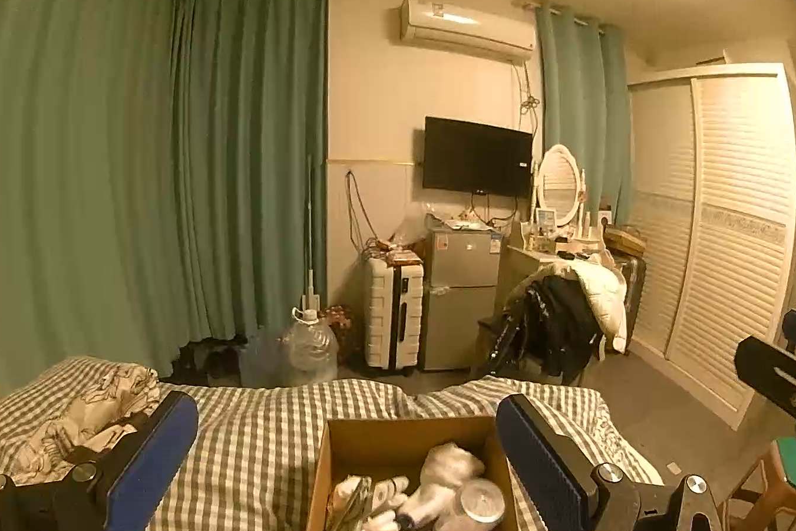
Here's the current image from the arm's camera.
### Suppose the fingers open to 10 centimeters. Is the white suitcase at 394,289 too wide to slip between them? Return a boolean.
true

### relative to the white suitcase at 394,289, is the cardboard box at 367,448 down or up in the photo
down

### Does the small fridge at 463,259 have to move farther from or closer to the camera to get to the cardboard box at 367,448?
closer

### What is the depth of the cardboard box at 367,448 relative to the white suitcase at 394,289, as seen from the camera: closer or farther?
closer

